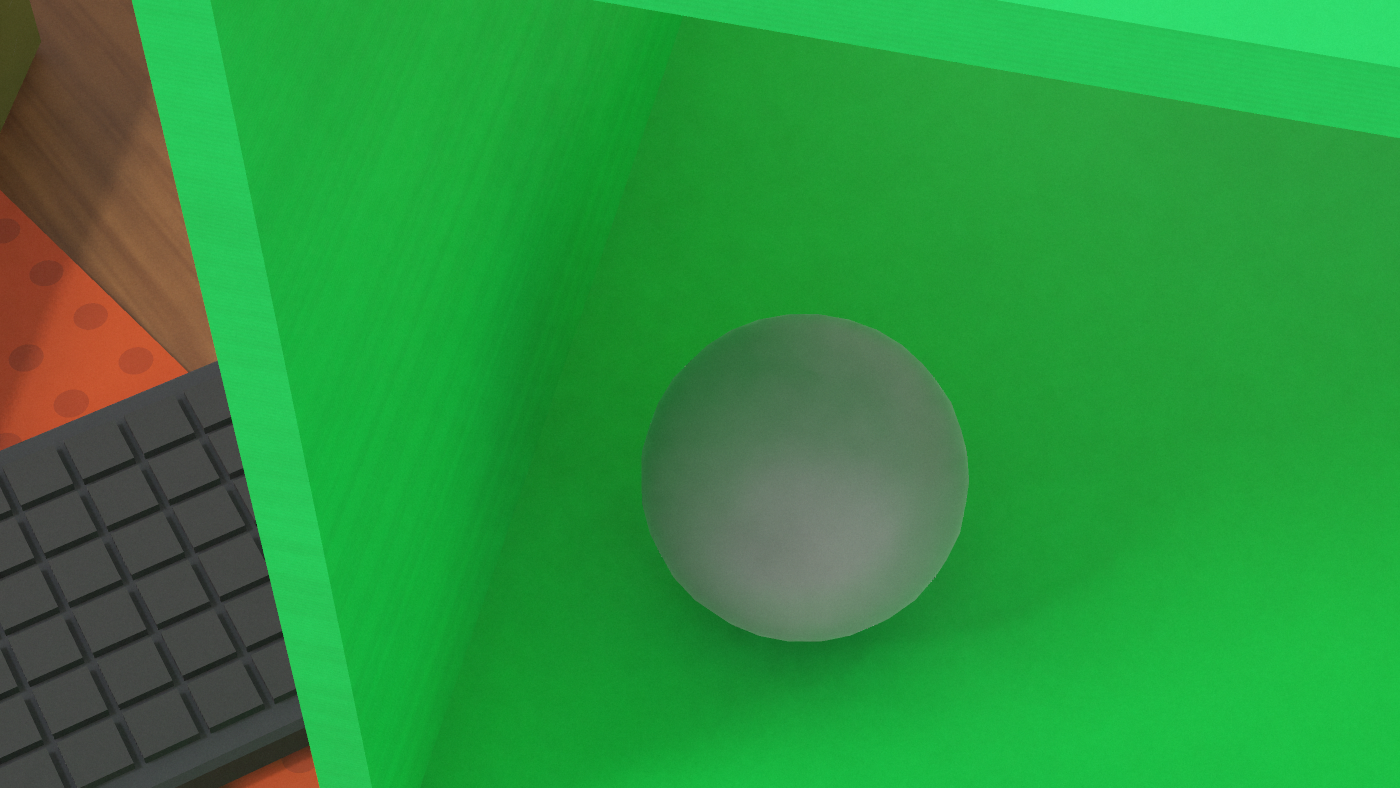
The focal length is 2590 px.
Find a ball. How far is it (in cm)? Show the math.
Position in the image: (804, 477)
Edge pixels: (641, 478), (968, 478)
Span in the image = 968 - 641 = 327 px
True span ≈ 4.2 cm
Distance from the camera = focal length · true span / span in the image = 2590 · 4.2 / 327 = 33.3 cm
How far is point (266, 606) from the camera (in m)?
0.730
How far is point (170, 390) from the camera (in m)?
0.779
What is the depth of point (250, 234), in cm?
22.9
